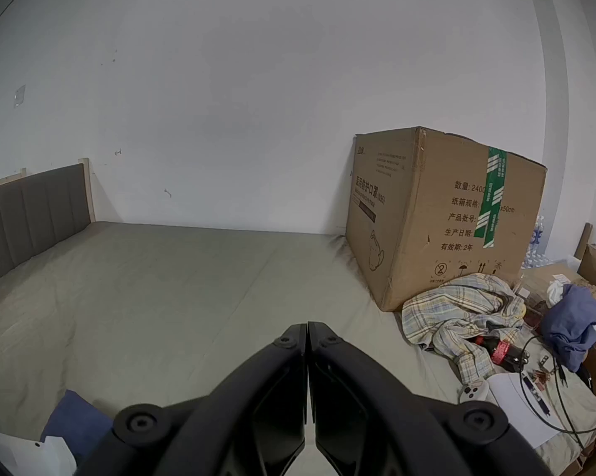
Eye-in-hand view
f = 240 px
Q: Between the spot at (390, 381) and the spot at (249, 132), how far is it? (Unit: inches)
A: ~43.5 in
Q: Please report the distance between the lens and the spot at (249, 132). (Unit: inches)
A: ~39.5 in
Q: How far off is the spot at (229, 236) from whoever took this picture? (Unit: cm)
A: ~105.6 cm
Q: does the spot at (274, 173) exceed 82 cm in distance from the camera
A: yes
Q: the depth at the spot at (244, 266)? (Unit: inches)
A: ~32.0 in
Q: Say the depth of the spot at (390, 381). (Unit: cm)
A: ~6.2 cm
